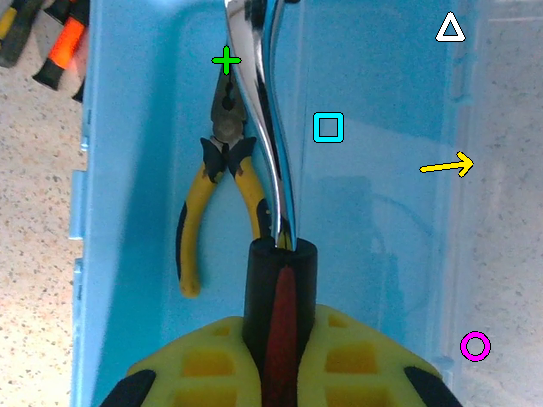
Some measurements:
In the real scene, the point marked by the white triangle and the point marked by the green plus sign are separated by 13.0cm, point to point.
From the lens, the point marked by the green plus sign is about 20.5cm away.
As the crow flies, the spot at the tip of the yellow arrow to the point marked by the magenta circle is 10.4cm.
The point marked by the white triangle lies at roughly 18.8cm from the camera.
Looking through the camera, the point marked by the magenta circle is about 18.7cm away.
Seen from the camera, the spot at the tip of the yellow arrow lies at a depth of 18.7cm.
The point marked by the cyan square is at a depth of 20.0cm.
